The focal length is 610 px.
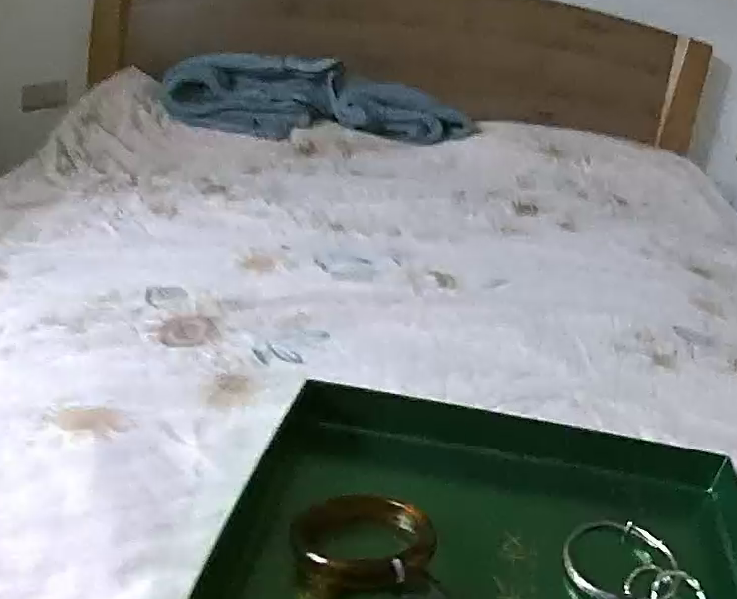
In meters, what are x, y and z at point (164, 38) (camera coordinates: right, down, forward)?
(-0.633, -0.791, 1.638)

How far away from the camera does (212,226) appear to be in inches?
33.71

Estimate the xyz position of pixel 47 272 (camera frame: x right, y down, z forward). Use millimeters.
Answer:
(-405, -56, 695)

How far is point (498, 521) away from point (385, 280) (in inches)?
15.08

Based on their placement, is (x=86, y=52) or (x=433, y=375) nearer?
(x=433, y=375)

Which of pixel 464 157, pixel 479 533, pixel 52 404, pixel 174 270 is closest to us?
pixel 479 533

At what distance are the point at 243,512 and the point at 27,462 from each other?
0.593ft

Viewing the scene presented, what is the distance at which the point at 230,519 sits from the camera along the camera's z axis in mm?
287

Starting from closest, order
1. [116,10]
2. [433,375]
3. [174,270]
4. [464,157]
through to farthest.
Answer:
[433,375] → [174,270] → [464,157] → [116,10]

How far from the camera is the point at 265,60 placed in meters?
1.418

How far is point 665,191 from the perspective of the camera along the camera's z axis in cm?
132.4

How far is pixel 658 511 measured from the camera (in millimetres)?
347

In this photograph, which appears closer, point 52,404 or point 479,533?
point 479,533

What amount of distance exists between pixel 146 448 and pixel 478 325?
33.4cm

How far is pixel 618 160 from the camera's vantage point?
1.417 m

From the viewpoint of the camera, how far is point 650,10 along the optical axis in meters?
1.643

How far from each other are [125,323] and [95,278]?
148 millimetres

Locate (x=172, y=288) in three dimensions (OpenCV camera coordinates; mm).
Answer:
(-211, -20, 638)

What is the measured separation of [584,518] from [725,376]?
0.981 feet

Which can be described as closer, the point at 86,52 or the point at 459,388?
the point at 459,388

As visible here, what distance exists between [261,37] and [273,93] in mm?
384

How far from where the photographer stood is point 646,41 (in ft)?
5.373

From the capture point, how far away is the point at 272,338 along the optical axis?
53.8 centimetres
